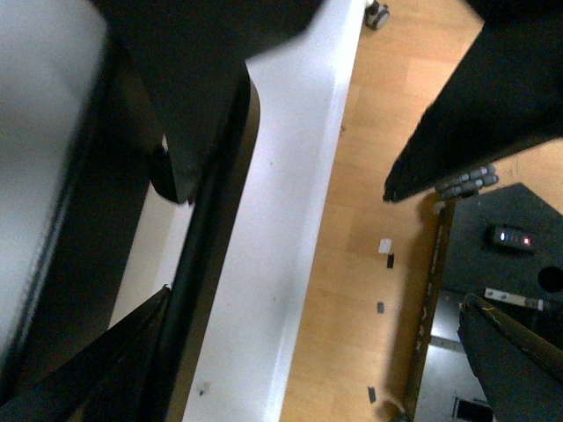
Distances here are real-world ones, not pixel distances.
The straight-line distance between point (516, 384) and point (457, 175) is 5.9 centimeters.
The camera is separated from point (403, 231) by 92.0 centimeters.
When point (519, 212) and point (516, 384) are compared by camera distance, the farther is point (519, 212).
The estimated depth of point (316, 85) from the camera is 25.7 centimeters.
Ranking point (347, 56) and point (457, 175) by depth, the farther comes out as point (347, 56).
